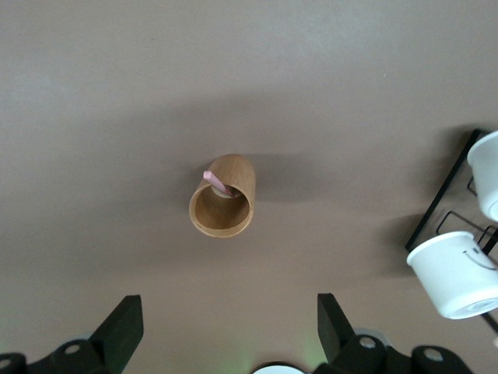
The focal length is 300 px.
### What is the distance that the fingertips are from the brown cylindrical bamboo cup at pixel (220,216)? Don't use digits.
Three hundred two millimetres.

